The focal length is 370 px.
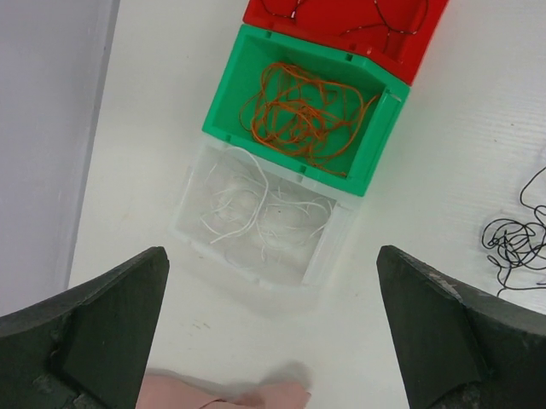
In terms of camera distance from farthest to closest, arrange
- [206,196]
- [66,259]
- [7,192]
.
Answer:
[66,259] > [7,192] > [206,196]

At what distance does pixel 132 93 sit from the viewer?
1.765 ft

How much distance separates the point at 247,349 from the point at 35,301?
0.346m

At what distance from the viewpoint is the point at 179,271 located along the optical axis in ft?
1.642

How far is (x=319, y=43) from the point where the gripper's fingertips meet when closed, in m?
0.269

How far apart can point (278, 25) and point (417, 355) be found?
34.6 centimetres

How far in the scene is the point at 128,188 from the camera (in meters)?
0.537

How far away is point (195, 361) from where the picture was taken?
1.603 feet

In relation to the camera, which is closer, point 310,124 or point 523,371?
point 523,371

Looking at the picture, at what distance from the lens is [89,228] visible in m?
0.565

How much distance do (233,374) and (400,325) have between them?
400 millimetres

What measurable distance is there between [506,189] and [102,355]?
1.261ft

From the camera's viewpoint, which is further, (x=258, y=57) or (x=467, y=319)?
(x=258, y=57)

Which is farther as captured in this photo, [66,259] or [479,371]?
[66,259]

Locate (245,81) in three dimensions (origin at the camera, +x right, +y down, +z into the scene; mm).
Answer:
(-31, -137, 409)

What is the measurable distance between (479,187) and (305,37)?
227 mm

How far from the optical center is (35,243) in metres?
0.541

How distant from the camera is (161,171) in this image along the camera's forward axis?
0.514 meters

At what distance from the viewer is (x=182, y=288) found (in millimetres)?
497

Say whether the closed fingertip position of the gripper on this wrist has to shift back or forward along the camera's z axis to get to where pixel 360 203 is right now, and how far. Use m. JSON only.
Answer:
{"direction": "forward", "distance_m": 0.233}

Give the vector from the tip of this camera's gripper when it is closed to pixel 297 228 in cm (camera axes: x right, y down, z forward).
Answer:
(2.9, 0.9, 28.3)

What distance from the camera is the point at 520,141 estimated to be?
354 mm

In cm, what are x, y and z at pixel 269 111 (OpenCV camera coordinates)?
(-0.5, -11.0, 43.4)

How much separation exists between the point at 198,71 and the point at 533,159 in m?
0.404

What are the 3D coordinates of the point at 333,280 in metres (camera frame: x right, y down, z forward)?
(0.070, 0.087, 0.421)

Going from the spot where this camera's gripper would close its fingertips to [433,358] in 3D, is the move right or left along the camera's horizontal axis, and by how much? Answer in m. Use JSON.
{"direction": "right", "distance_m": 0.043}

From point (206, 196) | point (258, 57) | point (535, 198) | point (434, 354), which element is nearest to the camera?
point (434, 354)
